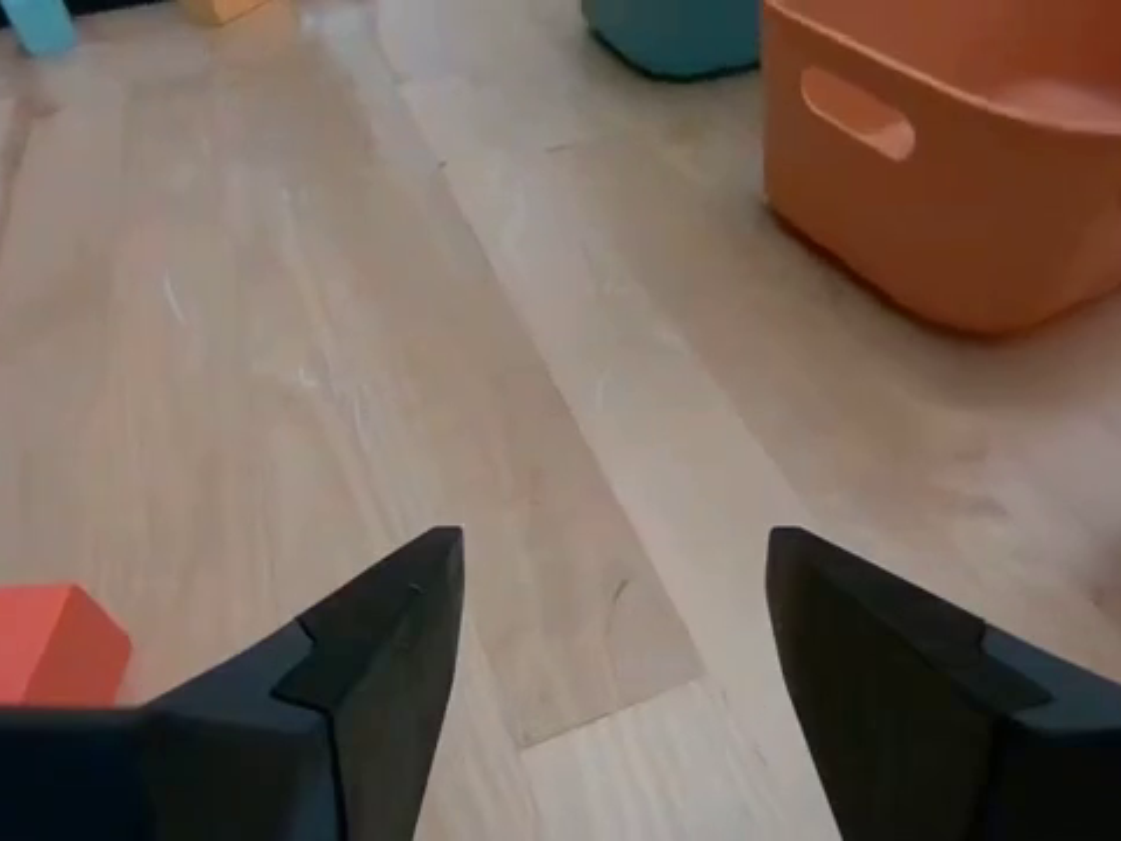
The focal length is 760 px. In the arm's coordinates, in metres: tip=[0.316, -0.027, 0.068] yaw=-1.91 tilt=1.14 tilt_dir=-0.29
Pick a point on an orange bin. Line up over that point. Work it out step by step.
Orange bin: pixel (1024, 143)
Going straight down, the gripper lands at: (629, 757)
Gap right in the picture ≈ 0.109 m
Gap up in the picture ≈ 0.119 m
Picture right, in the arm's axes = (cos(yaw), sin(yaw)) = (cos(-1.91), sin(-1.91)) = (-0.333, -0.943)
Picture up, in the arm's axes = (-sin(yaw), cos(yaw)) = (0.943, -0.333)
Move = gap right × picture right + gap up × picture up = 0.109 × (-0.333, -0.943) + 0.119 × (0.943, -0.333) = (0.076, -0.142) m
Goal = tip + move = (0.316, -0.027) + (0.076, -0.142) = (0.392, -0.169) m
Length of the move = √(0.076² + (-0.142)²) = 0.161 m
Lined up already (within 0.02 m)? 0.161 ≥ 0.02, so no
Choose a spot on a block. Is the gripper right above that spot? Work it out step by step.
Block: pixel (3, 645)
Going straight down, the gripper lands at: (629, 757)
Gap right in the picture ≈ -0.128 m
Gap up in the picture ≈ 0.013 m
Picture right, in the arm's axes = (cos(yaw), sin(yaw)) = (cos(-1.91), sin(-1.91)) = (-0.333, -0.943)
Picture up, in the arm's axes = (-sin(yaw), cos(yaw)) = (0.943, -0.333)
Move = gap right × picture right + gap up × picture up = -0.128 × (-0.333, -0.943) + 0.013 × (0.943, -0.333) = (0.055, 0.116) m
Goal = tip + move = (0.316, -0.027) + (0.055, 0.116) = (0.371, 0.089) m
Length of the move = √(0.055² + 0.116²) = 0.128 m
Lined up (within 0.02 m)? 0.128 ≥ 0.02, so no
